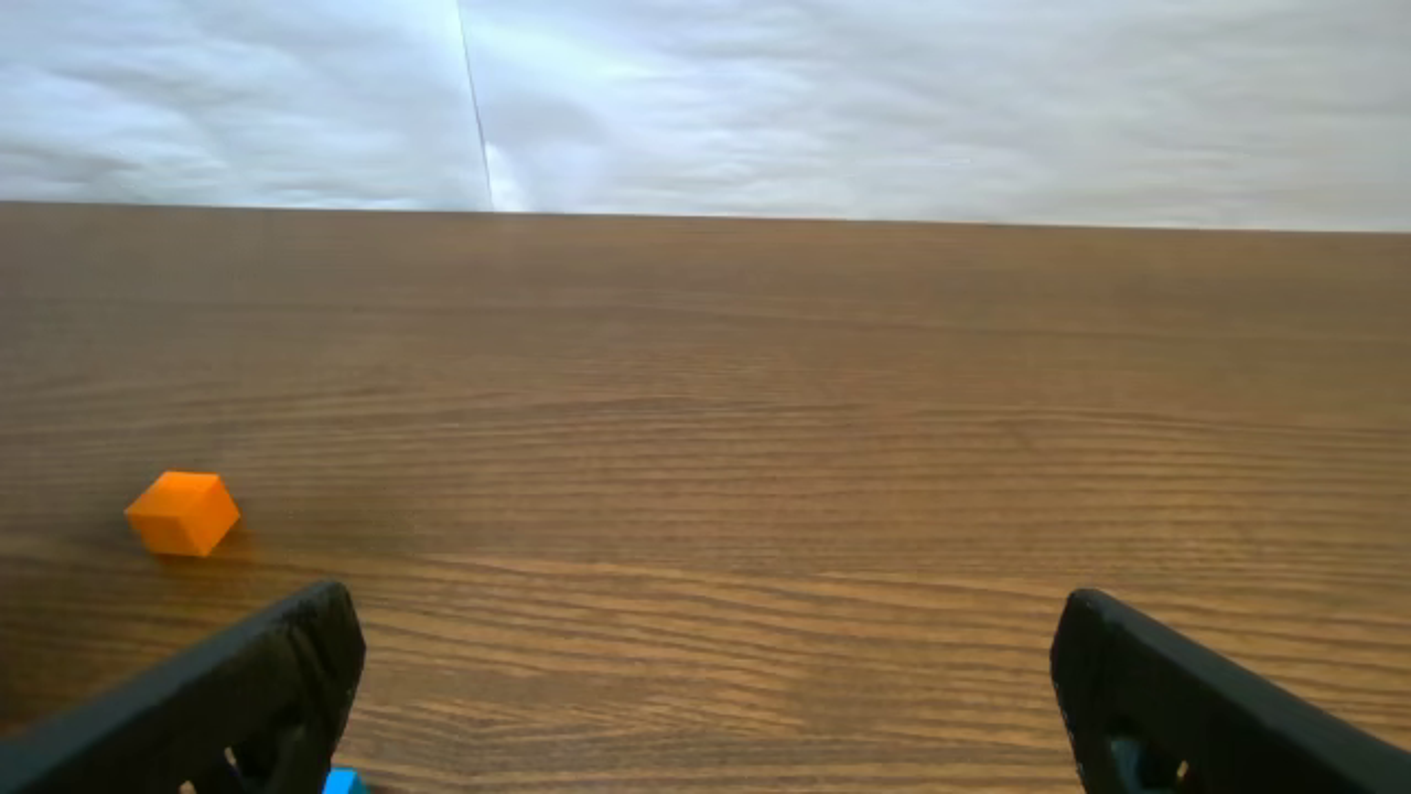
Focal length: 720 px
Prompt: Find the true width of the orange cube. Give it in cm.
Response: About 4.1 cm.

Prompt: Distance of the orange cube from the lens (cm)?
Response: About 30.8 cm.

